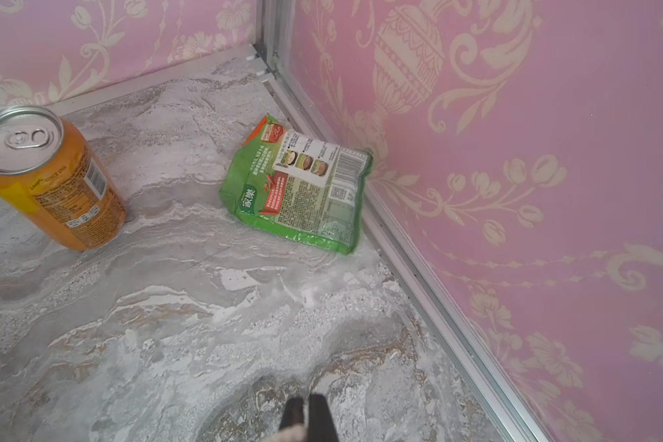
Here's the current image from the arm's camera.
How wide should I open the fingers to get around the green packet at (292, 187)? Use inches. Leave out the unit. 5.6
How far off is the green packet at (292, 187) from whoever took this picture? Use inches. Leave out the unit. 13.7
